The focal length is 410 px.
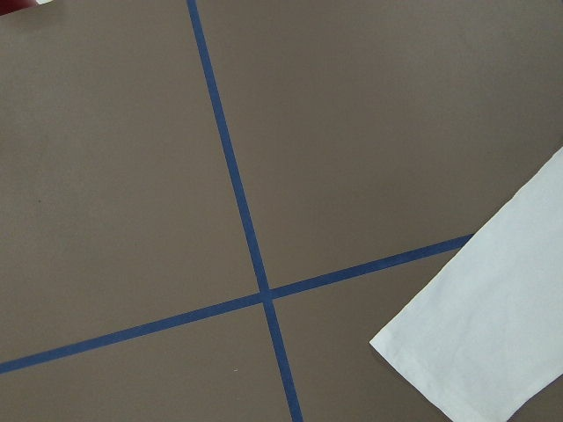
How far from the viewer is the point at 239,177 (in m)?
0.428

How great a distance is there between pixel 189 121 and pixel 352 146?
17.7 centimetres

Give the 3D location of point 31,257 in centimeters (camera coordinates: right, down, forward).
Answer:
(-26.0, 4.5, 42.4)

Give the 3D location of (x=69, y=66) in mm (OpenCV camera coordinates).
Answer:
(-243, -168, 466)

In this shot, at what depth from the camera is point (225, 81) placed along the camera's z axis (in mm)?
450

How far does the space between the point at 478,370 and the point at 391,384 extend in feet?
0.268

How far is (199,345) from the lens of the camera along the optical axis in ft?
1.305

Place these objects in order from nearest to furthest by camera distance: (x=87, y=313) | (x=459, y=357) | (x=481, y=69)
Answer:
(x=459, y=357) < (x=87, y=313) < (x=481, y=69)

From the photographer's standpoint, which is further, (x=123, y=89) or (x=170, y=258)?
(x=123, y=89)

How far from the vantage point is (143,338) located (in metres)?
0.402

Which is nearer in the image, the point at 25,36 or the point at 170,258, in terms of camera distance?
the point at 170,258

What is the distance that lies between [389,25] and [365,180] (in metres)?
0.180

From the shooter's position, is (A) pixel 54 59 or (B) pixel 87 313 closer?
(B) pixel 87 313

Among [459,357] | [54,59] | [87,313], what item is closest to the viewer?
[459,357]

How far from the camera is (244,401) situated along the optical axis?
38.6 cm

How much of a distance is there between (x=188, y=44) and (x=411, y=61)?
0.811 ft

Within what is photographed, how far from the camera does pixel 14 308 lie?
415 mm

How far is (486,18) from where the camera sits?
447 millimetres

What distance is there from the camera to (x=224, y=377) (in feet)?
1.283

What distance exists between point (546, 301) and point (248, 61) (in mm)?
388

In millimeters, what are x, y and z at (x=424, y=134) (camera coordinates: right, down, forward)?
(148, -82, 425)

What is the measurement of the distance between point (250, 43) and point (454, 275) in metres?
0.328

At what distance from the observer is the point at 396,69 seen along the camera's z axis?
1.447 ft
